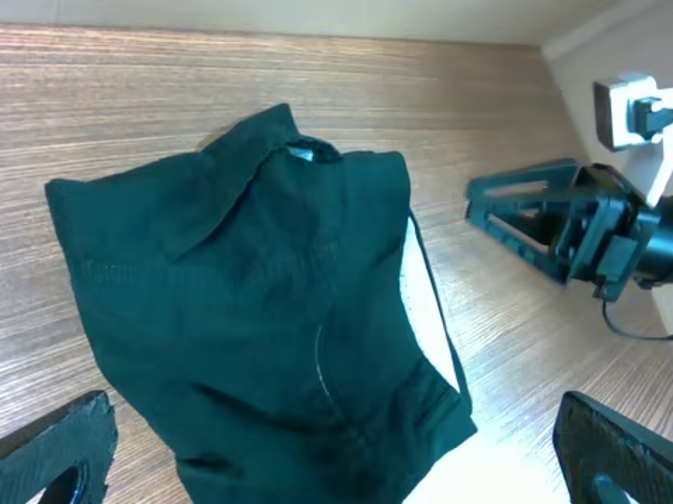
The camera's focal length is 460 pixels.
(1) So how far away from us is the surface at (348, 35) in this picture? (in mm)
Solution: 526
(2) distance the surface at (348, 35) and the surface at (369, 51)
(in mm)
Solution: 31
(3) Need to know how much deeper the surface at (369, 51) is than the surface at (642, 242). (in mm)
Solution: 272
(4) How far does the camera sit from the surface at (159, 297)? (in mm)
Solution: 315
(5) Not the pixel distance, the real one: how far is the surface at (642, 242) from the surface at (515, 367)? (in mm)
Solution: 290
